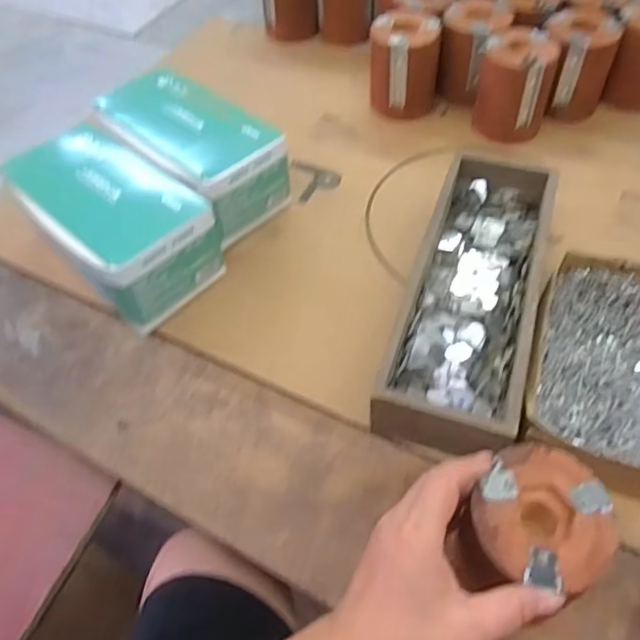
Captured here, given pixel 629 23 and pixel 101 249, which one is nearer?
pixel 101 249

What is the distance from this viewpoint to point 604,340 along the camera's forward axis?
475 mm

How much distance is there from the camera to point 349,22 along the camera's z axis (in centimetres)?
76.6

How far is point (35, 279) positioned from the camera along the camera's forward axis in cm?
58.0

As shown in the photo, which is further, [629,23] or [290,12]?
[290,12]

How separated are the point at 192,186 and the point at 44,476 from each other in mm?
388

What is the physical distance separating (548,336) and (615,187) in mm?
237

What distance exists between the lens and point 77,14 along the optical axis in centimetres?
86.4

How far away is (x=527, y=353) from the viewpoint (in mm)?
419

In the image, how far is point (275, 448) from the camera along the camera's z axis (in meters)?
0.466

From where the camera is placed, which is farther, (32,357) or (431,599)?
(32,357)

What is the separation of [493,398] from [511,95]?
34.9 cm

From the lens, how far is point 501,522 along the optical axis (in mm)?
330

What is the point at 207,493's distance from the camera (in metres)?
0.452

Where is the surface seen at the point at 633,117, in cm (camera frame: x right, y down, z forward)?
(37.7, -24.4, 65.8)

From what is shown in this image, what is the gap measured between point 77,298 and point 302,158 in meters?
0.282

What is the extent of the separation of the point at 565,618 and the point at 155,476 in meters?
0.304

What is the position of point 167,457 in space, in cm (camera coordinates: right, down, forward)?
(-12.1, 10.7, 46.8)

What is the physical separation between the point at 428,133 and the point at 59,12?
0.639 m

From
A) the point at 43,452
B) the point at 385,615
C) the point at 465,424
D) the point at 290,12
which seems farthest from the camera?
the point at 290,12

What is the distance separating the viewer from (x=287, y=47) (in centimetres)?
79.6

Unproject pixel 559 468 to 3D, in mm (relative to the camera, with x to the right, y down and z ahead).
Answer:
(141, 86, 343)

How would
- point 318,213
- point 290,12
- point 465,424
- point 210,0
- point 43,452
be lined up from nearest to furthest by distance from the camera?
point 465,424
point 318,213
point 43,452
point 290,12
point 210,0
